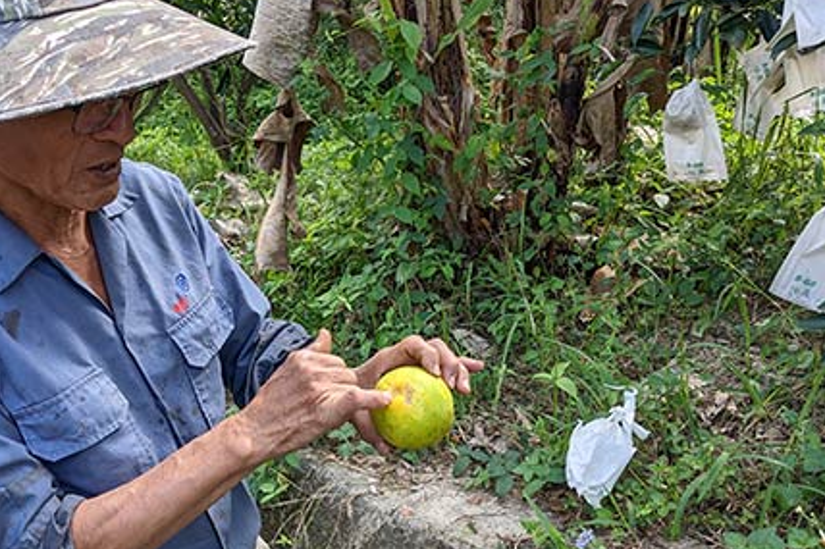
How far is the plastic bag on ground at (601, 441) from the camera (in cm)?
247.9
